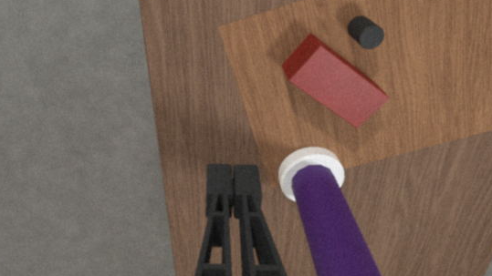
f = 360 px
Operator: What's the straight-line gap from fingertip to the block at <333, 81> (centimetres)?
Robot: roughly 29.4 cm
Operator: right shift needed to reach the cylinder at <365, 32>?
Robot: yes
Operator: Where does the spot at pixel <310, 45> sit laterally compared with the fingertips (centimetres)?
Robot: right 9.9 cm
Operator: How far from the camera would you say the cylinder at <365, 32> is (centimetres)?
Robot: roughly 38.7 cm
